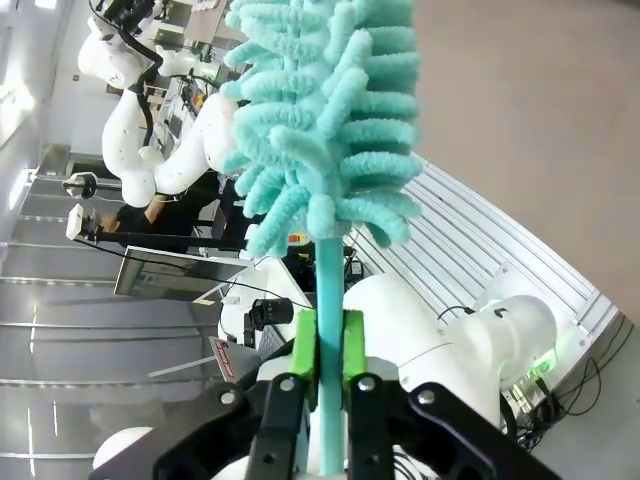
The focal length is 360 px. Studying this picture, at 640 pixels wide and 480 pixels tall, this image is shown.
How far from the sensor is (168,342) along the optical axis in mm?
3135

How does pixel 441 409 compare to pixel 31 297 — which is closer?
pixel 441 409

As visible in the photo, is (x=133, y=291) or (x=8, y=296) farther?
(x=8, y=296)

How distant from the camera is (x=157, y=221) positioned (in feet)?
8.737

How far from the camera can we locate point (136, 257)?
89.0 centimetres

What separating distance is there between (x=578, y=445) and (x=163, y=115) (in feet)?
12.040

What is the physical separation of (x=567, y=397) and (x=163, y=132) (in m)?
3.387

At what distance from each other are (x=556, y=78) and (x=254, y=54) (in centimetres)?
53.0

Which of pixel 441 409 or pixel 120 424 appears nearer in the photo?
pixel 441 409

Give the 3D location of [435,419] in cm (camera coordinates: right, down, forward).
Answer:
(3.1, 4.6, 8.5)

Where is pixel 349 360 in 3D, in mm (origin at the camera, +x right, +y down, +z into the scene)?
(10, 37, 114)

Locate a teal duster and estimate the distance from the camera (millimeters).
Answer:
[320, 120], 102 millimeters

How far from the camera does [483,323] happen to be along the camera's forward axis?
0.435 metres

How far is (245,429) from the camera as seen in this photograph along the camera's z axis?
0.309ft

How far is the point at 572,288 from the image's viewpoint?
52.2 cm

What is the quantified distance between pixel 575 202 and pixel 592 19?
0.970ft

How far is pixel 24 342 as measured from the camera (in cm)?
219.8

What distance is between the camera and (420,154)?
2.143ft
